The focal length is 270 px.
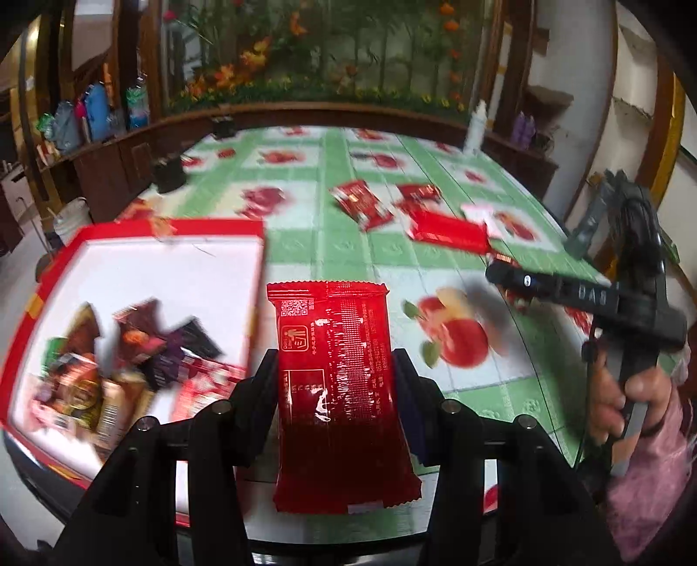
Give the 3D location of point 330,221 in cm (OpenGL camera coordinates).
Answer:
(-0.6, 7.7, -31.6)

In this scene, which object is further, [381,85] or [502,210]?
[381,85]

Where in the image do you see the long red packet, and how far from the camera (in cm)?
(337, 383), 11.2 cm

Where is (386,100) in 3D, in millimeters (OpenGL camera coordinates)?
(262, 959, -1136)

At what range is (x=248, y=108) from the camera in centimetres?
104.7

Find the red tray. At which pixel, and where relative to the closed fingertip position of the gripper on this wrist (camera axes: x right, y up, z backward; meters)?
[209,229], offset (-0.132, 0.094, -0.125)

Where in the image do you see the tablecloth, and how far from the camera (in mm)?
(392,257), 278 mm

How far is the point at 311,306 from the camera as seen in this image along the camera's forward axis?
0.13 m

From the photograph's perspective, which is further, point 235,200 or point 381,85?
point 381,85

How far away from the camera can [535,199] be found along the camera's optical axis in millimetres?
456

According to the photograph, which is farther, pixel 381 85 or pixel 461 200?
pixel 381 85

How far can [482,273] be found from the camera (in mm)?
273

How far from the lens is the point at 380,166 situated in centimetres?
46.3

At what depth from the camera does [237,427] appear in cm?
7.1

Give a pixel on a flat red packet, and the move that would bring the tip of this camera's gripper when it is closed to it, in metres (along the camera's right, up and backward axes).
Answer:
(448, 230), offset (0.137, 0.102, -0.170)

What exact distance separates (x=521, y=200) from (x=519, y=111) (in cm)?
121.1

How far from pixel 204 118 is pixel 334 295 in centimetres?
141.3

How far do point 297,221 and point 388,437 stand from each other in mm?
263

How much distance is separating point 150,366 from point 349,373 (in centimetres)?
13.3

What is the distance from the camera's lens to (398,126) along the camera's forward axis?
1172 millimetres

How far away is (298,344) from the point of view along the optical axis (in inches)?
4.74
